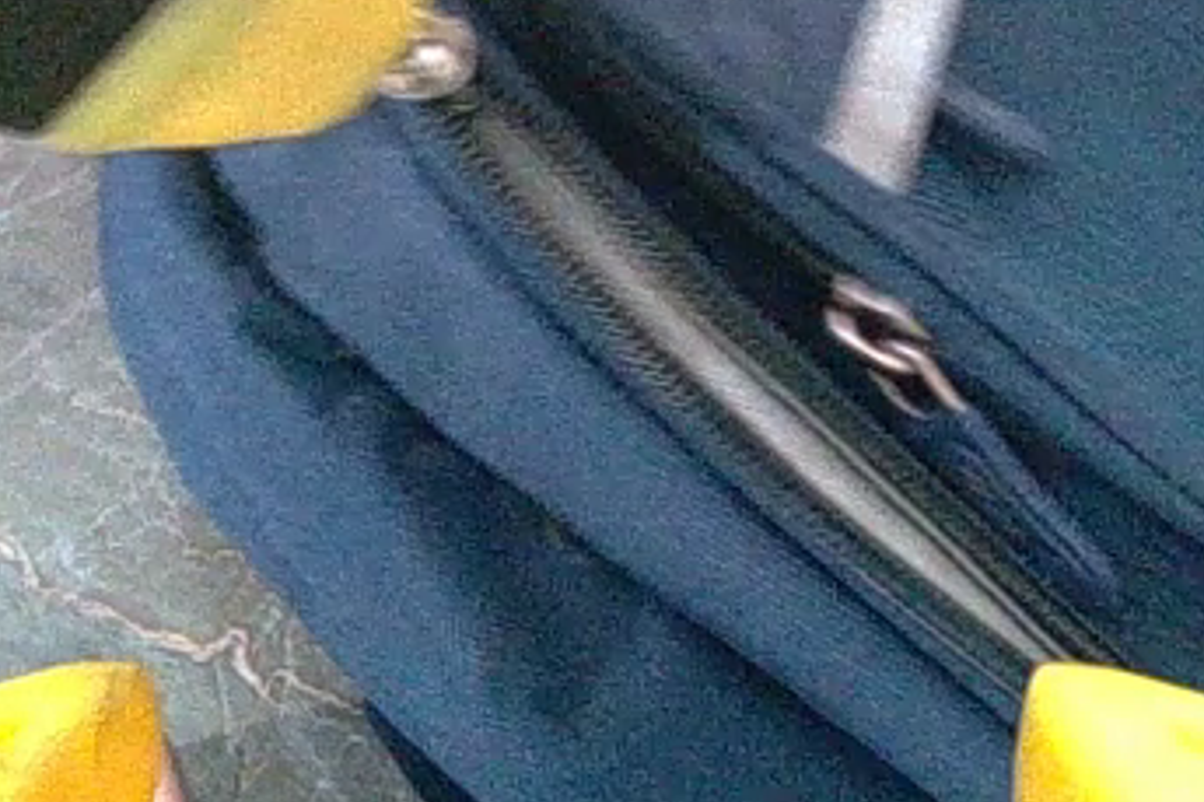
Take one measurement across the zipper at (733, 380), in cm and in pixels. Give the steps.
Real size ≈ 1.3 cm
Edges: (698, 417), (778, 334)
Size in pixels = sqrt((778 - 698)^2 + (417 - 334)^2) = 115 px
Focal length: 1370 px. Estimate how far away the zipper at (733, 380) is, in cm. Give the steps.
Distance = focal length * real size / size in pixels = 1370 * 1.3 / 115 = 15.5 cm
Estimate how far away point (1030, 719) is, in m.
0.092
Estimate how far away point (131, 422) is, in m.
0.273
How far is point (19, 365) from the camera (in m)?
0.282
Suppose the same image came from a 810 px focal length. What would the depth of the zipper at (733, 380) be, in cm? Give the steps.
Distance = focal length * real size / size in pixels = 810 * 1.3 / 115 = 9.2 cm
